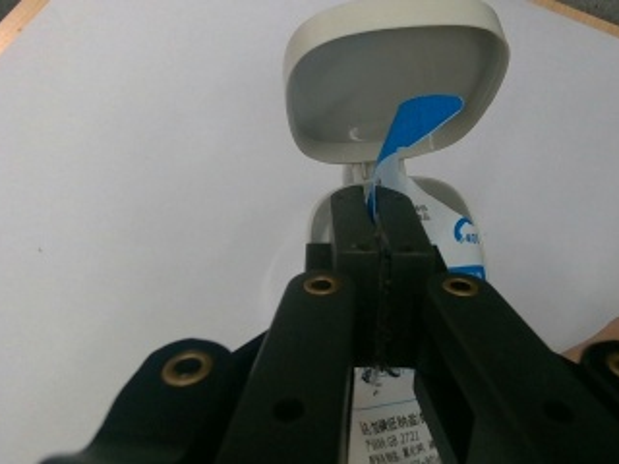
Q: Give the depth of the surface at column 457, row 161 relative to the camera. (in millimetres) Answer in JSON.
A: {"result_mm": 299}
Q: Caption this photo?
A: A black gripper holds a blue-and-white packet over an open, pale container.
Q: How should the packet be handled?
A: Grip it firmly but gently, so that it doesn't tear or spill anything inside.
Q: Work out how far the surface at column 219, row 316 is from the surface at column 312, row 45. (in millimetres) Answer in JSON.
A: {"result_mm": 198}
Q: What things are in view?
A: Black gripper, blue-and-white printed packet, open pale container, white surface
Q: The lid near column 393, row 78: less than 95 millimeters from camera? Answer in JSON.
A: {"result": false}
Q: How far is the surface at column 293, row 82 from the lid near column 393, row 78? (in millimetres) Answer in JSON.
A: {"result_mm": 37}
